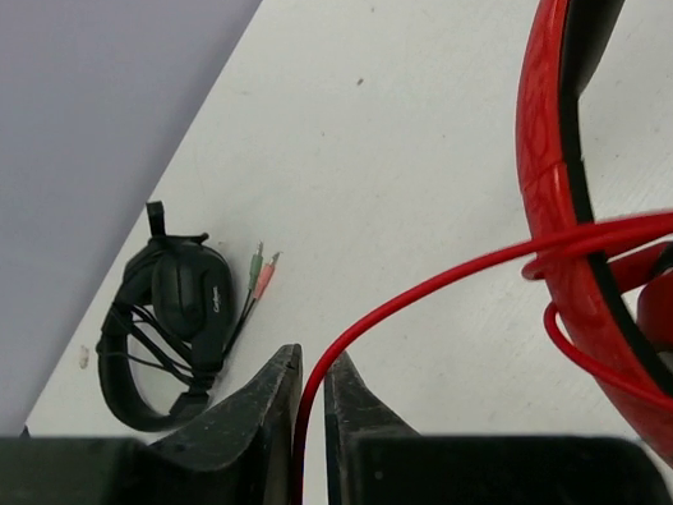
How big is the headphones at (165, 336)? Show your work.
True size ≈ 20.1 cm
Endpoints: (131, 427), (204, 234)
Size in the image = √((204 − 131)² + (427 − 234)²) = 206 px
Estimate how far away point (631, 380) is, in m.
0.102
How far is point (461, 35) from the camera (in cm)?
39.1
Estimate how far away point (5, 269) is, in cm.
57.6
